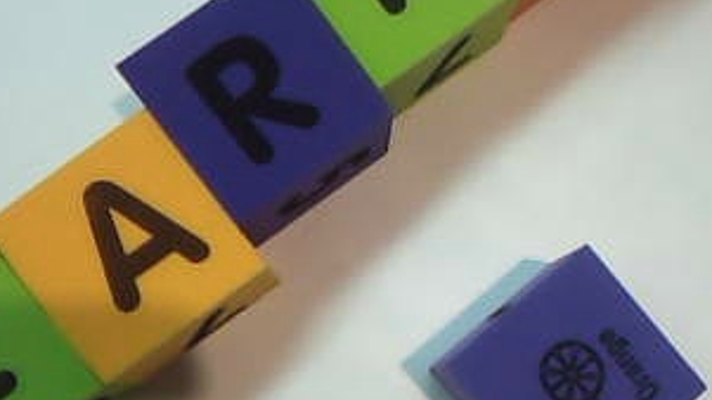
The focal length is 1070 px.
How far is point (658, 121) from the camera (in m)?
0.341
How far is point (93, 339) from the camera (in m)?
0.267
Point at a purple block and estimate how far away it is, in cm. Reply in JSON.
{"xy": [256, 88], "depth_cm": 27.4}
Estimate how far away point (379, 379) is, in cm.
32.6
